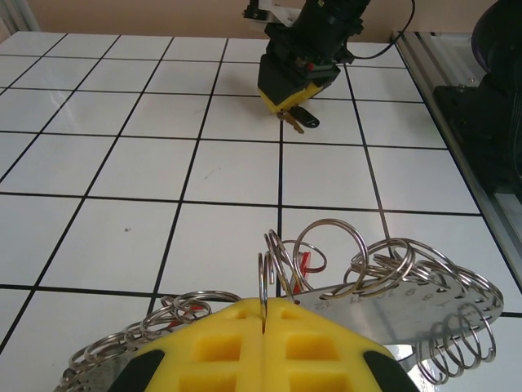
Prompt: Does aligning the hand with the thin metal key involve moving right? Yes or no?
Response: yes

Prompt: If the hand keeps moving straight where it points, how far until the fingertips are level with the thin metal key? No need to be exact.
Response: roughly 357 mm

